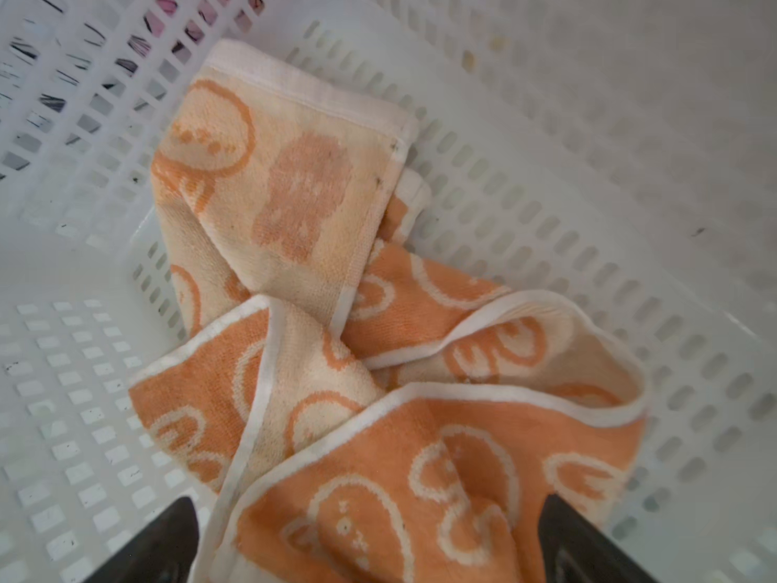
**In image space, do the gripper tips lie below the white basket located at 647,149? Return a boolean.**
True.

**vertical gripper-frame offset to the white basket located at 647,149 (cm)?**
Around 8.0 cm up, I think.

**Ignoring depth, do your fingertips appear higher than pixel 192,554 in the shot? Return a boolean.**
True.

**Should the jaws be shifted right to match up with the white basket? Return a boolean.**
True

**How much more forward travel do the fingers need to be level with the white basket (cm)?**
About 6.5 cm.

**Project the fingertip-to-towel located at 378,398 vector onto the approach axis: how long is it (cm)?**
I'd say 4.8 cm.

